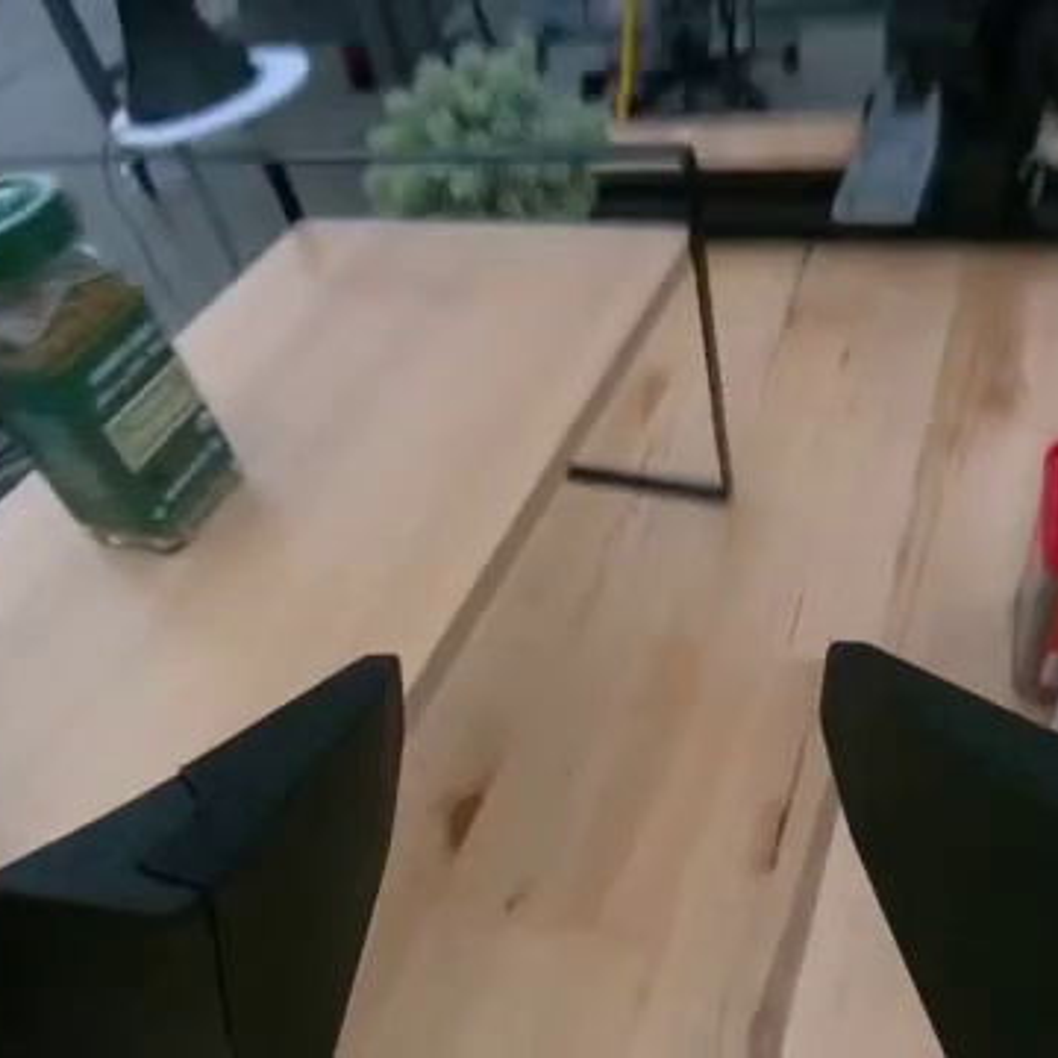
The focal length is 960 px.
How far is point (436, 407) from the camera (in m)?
0.323
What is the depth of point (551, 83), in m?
0.576
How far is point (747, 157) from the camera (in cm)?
69.8
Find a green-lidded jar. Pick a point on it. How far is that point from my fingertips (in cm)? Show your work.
Where the fingertips would meet: pixel (616, 704), depth: about 11.0 cm
Green-lidded jar: pixel (60, 348), depth: about 25.0 cm
Ahead = object depth - fingertip depth = 25.0 - 11.0 = 14.0 cm
Right of the fingertips: about -13.4 cm
Down from the fingertips: about -6.9 cm
Straight-line distance = sqrt(ahead^2 + right^2 + down^2) = sqrt(14.0^2 + (-13.4)^2 + (-6.9)^2) = 20.6 cm
